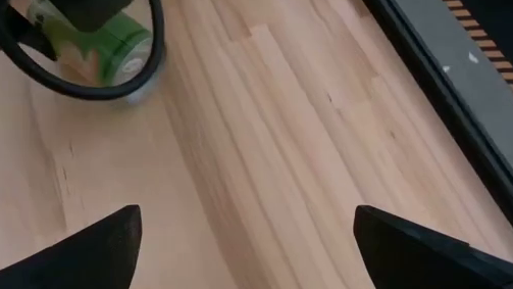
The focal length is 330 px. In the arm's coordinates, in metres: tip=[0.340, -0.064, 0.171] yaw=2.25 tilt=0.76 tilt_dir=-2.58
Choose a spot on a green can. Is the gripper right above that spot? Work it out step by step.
Green can: at (107, 52)
Spot straight below the gripper: (210, 266)
Error right in the image: about -0.091 m
Error up in the image: about 0.155 m
Image right, in the arm's axes = (cos(yaw), sin(yaw)) = (cos(2.25), sin(2.25)) = (-0.628, 0.778)
Image up, in the arm's axes = (-sin(yaw), cos(yaw)) = (-0.778, -0.628)
Move = error right * image right + error up * image up = -0.091 * (-0.628, 0.778) + 0.155 * (-0.778, -0.628) = (-0.063, -0.168) m
Target = tip + move = (0.340, -0.064) + (-0.063, -0.168) = (0.277, -0.232) m
Length of the move = sqrt((-0.063)^2 + (-0.168)^2) = 0.179 m
Lined up (within 0.02 m)? 0.179 >= 0.02, so no
